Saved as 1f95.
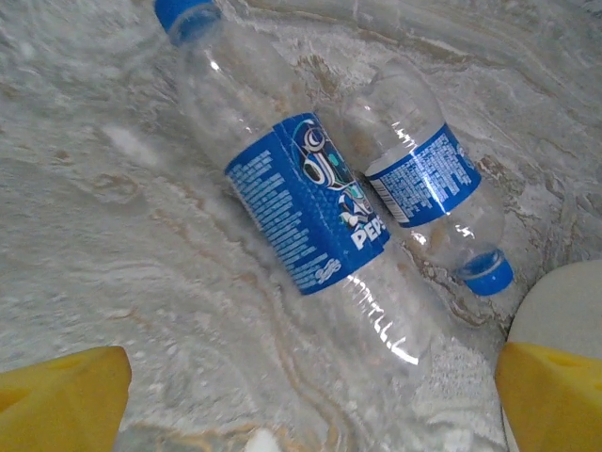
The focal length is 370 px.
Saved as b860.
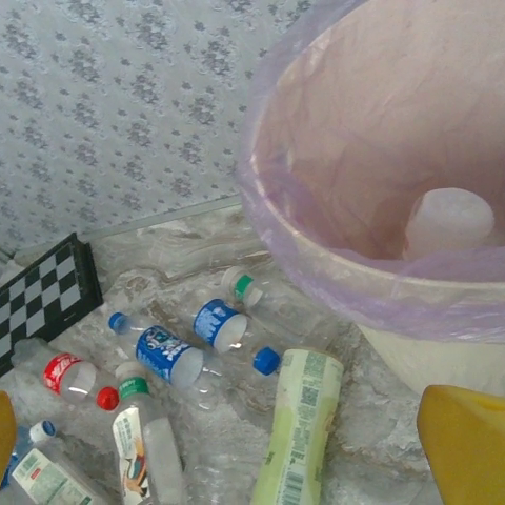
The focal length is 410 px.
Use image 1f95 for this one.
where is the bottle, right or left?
Right.
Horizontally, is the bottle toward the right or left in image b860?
Left.
